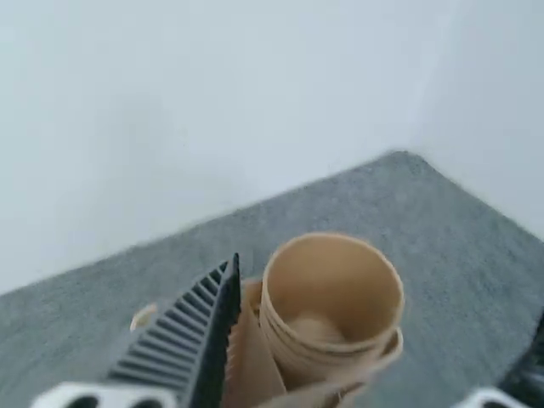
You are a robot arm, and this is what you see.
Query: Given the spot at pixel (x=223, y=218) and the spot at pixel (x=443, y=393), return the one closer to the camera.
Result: Comparing how far the spot at pixel (x=223, y=218) and the spot at pixel (x=443, y=393) are from the camera, the nearer is the spot at pixel (x=443, y=393).
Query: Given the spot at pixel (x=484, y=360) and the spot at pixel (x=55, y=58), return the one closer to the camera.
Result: Comparing how far the spot at pixel (x=484, y=360) and the spot at pixel (x=55, y=58) are from the camera, the nearer is the spot at pixel (x=55, y=58).
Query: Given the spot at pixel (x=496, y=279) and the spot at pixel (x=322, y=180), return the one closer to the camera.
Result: Comparing how far the spot at pixel (x=496, y=279) and the spot at pixel (x=322, y=180) are from the camera, the nearer is the spot at pixel (x=496, y=279).
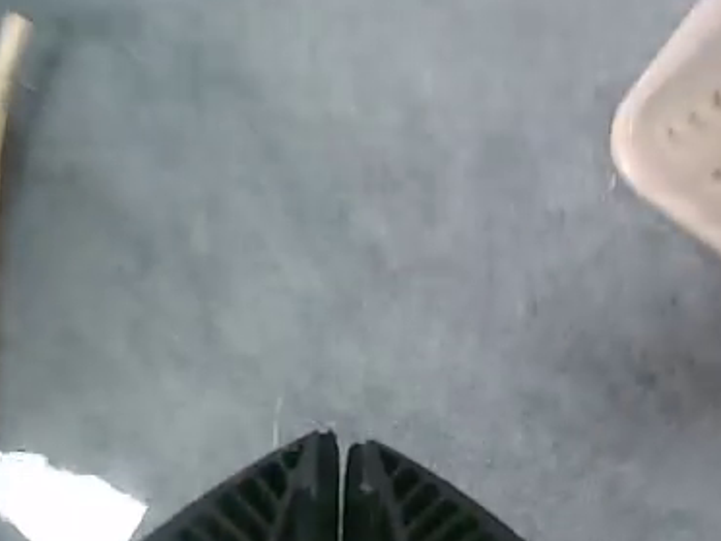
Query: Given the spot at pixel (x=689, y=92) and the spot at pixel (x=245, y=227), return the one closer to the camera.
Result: Comparing how far the spot at pixel (x=689, y=92) and the spot at pixel (x=245, y=227) are from the camera, the nearer is the spot at pixel (x=689, y=92).
